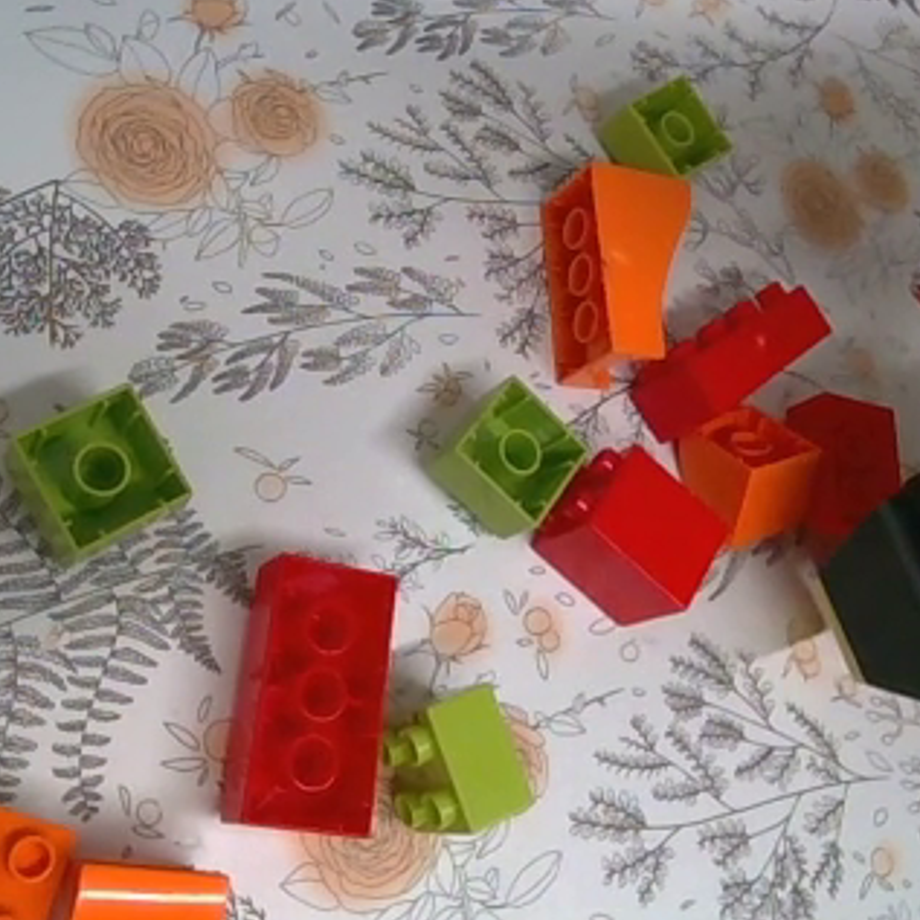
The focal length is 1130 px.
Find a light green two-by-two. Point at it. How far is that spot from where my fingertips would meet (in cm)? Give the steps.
Where the fingertips would meet: pixel (443, 833), depth ≈ 9.4 cm
Light green two-by-two: pixel (97, 474), depth ≈ 26.7 cm
Ahead = object depth - fingertip depth = 26.7 - 9.4 = 17.3 cm
Right of the fingertips ≈ -7.9 cm
Down from the fingertips ≈ -2.1 cm
Distance = √(ahead² + right² + down²) = √(17.3² + (-7.9)² + (-2.1)²) = 19.1 cm
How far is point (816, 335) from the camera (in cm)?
36.9
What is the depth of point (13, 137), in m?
0.30
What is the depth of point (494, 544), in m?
0.33
